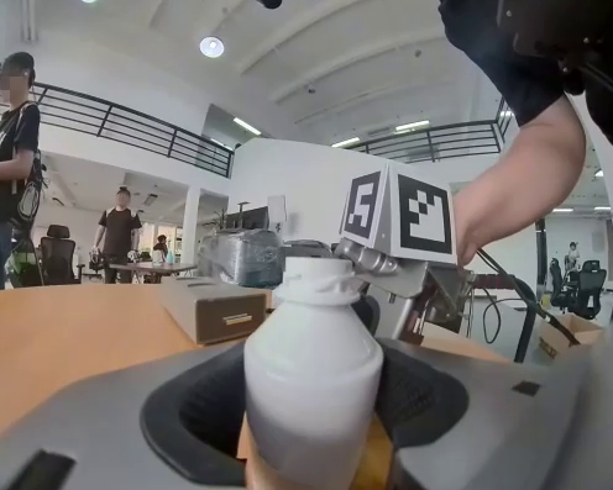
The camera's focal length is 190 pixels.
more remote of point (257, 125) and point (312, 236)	point (257, 125)
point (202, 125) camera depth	15 feet
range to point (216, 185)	16 feet
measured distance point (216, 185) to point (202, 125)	6 feet
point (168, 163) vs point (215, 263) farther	point (168, 163)
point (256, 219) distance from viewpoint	12 feet
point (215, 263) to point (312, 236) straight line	7 feet
